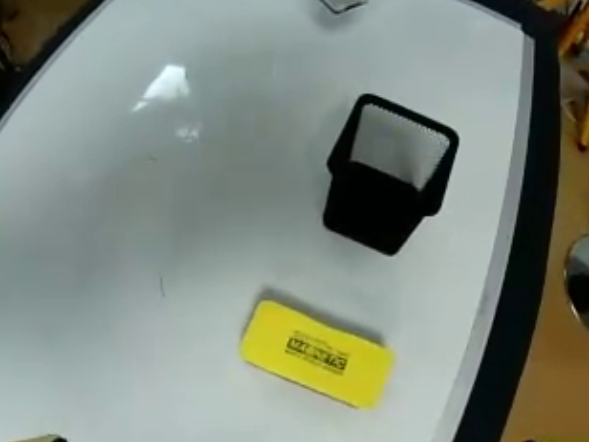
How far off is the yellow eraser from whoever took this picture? around 28.8cm
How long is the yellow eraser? around 10.9cm
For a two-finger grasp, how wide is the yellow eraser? around 4.6cm
